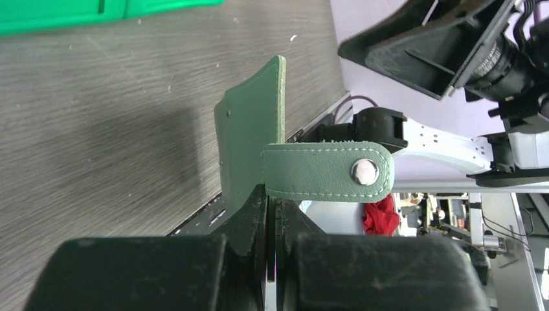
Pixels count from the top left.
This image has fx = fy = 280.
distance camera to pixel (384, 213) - 82 cm
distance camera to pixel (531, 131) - 32 cm
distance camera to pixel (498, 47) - 25 cm
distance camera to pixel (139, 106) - 22 cm
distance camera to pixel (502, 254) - 78 cm
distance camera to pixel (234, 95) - 19 cm
